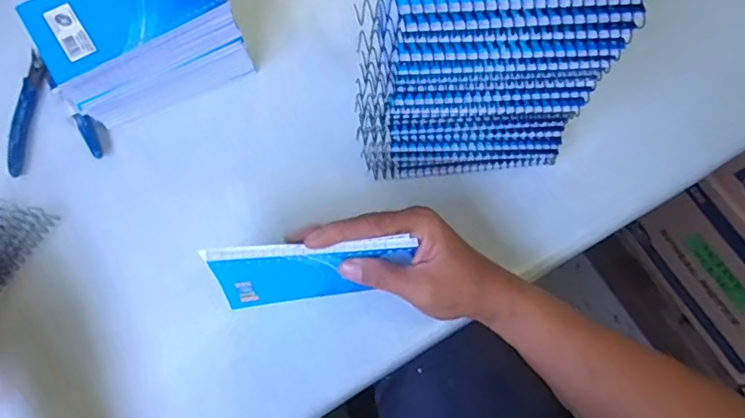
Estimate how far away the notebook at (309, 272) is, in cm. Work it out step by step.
Endpoints: (209, 269), (417, 248)
Real size ~ 14.1 cm
Apparent size = sqrt((417 - 209)**2 + (269 - 248)**2) = 209 px
Focal length ~ 540 px
Depth = focal length * real size / apparent size = 540 * 14.1 / 209 = 36.4 cm
